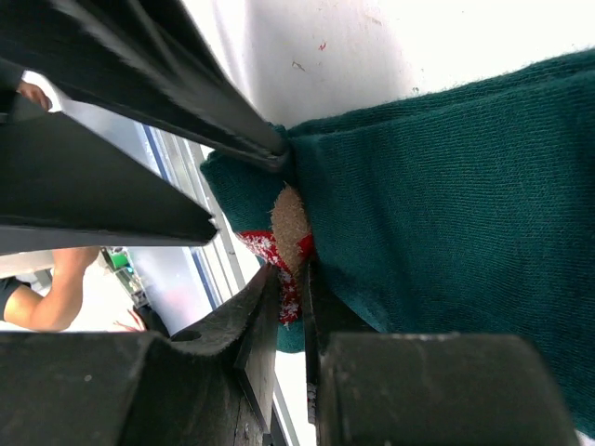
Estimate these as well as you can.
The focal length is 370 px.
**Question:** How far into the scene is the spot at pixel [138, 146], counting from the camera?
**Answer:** Around 31.4 cm.

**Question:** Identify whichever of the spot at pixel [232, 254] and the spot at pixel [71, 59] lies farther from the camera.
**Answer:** The spot at pixel [232, 254], I'd say.

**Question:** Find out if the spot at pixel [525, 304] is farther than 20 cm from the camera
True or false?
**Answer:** false

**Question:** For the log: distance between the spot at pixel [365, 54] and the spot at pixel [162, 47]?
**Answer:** I'd say 5.4 cm.

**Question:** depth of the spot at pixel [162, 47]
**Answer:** The depth is 8.7 cm.

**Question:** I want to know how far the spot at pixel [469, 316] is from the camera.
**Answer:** Approximately 10.2 cm.

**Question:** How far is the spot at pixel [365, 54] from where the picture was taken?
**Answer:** 10.3 cm from the camera.

